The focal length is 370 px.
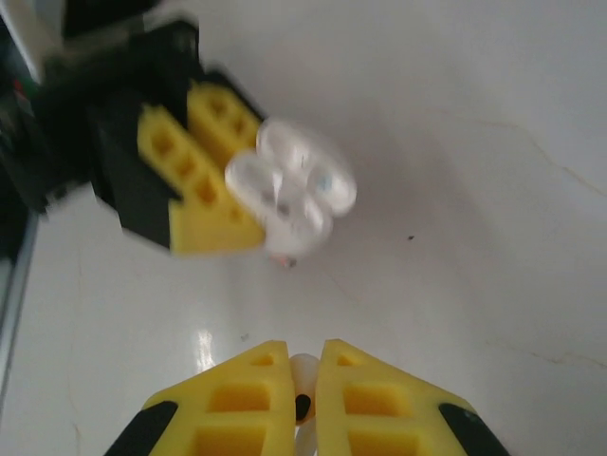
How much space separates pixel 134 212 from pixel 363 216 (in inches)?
6.02

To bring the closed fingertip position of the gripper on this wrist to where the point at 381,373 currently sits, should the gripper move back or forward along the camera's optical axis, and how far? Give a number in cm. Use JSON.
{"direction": "back", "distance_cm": 2.0}

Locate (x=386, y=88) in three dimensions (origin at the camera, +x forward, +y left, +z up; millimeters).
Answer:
(311, -71, 116)

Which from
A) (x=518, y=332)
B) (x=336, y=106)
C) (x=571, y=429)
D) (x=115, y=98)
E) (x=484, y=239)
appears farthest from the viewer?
(x=336, y=106)

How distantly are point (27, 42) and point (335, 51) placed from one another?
27.7 cm

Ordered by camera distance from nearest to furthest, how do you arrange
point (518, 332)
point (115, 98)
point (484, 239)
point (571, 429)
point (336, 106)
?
point (115, 98), point (571, 429), point (518, 332), point (484, 239), point (336, 106)

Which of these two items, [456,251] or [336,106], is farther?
[336,106]

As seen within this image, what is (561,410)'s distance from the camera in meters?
0.18

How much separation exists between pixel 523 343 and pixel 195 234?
0.573 ft

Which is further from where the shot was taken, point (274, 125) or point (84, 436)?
point (84, 436)

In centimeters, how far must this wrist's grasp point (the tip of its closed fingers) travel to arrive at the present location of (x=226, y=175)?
8.0

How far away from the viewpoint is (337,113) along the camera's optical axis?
31.2cm

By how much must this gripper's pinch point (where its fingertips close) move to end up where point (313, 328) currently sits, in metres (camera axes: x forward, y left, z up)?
(0.135, -0.006, -0.028)

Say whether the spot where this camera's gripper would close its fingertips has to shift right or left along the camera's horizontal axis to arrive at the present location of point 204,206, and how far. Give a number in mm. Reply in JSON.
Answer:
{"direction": "left", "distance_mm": 38}

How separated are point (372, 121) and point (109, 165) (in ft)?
0.70

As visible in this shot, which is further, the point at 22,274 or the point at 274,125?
the point at 22,274

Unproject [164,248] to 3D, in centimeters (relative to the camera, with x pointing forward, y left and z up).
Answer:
(15.7, 5.8, -0.9)

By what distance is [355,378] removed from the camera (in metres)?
0.07

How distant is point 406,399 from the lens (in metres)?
0.07

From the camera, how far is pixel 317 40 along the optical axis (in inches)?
14.59

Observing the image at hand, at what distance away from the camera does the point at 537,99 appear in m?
0.27

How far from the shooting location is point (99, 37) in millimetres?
149

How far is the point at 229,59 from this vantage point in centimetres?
39.6

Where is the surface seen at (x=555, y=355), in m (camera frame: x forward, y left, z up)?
(0.187, -0.129, -0.065)

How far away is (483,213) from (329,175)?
13.7cm

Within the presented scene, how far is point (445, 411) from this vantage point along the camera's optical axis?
0.197 feet

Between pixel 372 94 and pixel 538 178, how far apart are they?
0.14 m
